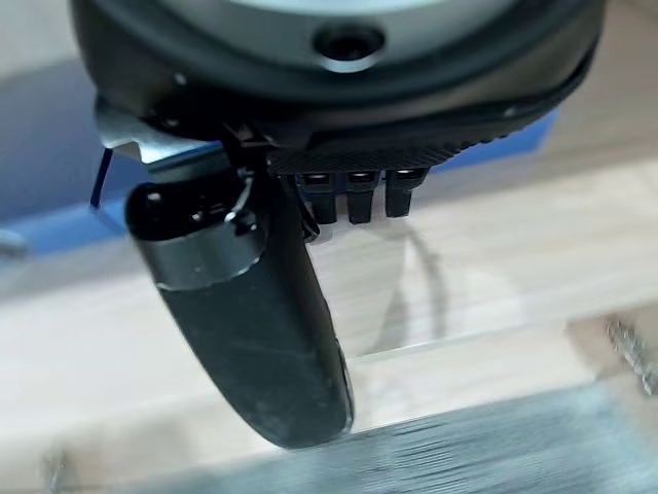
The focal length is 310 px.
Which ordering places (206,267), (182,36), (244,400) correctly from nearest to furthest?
(182,36) → (206,267) → (244,400)

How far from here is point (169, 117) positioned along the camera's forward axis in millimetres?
52

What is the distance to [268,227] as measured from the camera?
6.3 cm

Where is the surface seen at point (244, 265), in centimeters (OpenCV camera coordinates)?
(-1.7, 0.2, 6.2)

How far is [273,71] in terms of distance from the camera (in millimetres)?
44

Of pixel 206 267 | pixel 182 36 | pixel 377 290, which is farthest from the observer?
pixel 377 290

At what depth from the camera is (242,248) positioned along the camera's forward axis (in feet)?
0.199

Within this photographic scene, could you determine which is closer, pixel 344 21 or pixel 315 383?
pixel 344 21

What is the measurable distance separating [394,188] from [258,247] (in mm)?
90

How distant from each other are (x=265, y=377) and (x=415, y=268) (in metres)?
0.112

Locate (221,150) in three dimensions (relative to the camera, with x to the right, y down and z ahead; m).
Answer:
(-0.019, -0.019, 0.057)

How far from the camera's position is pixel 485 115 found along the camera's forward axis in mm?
51

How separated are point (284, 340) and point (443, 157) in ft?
0.181

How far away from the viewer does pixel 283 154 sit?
60 mm

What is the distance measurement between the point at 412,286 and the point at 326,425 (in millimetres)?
91

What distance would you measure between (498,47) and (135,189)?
0.214ft

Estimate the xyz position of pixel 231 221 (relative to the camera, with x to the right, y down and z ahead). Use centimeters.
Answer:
(-1.7, -0.6, 5.7)

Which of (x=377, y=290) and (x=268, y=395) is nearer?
(x=268, y=395)

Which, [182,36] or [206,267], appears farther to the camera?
[206,267]

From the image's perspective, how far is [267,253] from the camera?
2.54 inches

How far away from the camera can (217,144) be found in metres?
0.056

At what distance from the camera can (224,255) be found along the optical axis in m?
0.060
